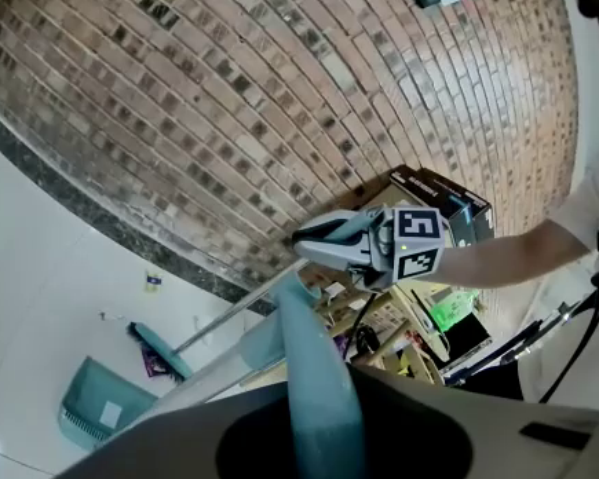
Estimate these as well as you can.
Euclidean distance the surface at (424, 160) to the surface at (328, 192) (centimetres) ... 42.7
measured depth of the surface at (404, 178) (centimetres) ... 69.0
the surface at (501, 350) depth (centimetres) ... 112.5
the surface at (328, 192) to the surface at (409, 286) depth separation (centimetres) ... 21.1
